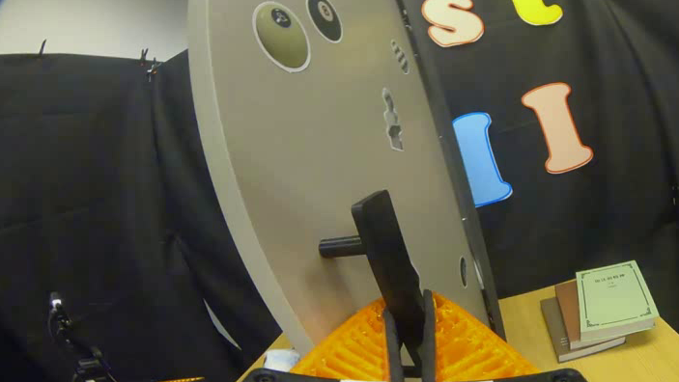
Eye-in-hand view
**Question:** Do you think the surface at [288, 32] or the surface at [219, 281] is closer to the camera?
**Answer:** the surface at [288, 32]

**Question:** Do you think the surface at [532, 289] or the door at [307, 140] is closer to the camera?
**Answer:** the door at [307, 140]

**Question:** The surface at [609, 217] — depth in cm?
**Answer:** around 68.7 centimetres

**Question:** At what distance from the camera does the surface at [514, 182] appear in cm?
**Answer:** around 80.1 centimetres

